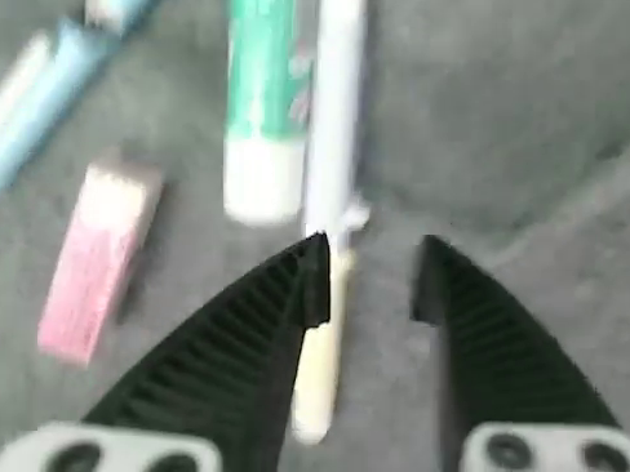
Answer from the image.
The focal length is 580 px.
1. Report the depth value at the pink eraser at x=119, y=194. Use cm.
15.0
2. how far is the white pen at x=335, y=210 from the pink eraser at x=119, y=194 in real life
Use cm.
5.6
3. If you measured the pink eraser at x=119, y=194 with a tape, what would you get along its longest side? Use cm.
5.8
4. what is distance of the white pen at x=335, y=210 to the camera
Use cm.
15.8
